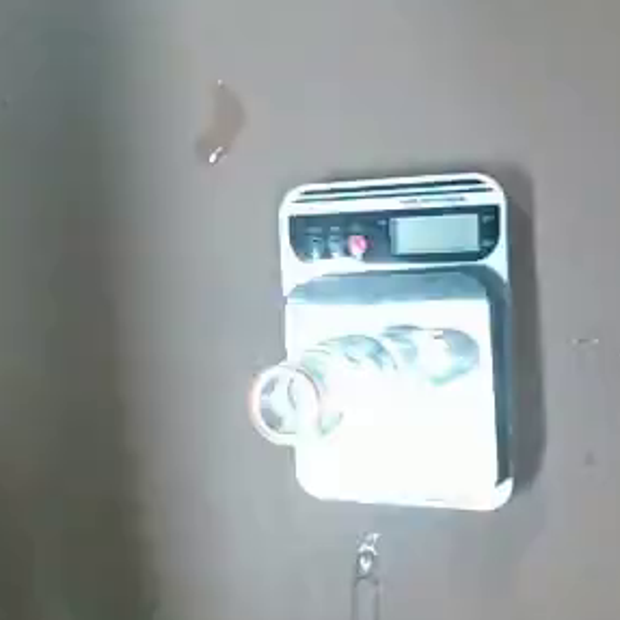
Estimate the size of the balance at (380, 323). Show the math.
Actual size ≈ 20.3 cm
Endpoints: (378, 179), (383, 501)
Apparent size = √((383 − 378)² + (501 − 179)²) = 322 px
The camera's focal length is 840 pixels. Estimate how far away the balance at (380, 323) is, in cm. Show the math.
Depth = focal length × actual size ÷ apparent size = 840 × 20.3 ÷ 322 = 53.0 cm
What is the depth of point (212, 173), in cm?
56.9
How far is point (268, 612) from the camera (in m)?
0.622
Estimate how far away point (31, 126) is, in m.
0.615
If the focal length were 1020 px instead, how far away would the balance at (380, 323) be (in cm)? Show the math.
Depth = focal length × actual size ÷ apparent size = 1020 × 20.3 ÷ 322 = 64.3 cm
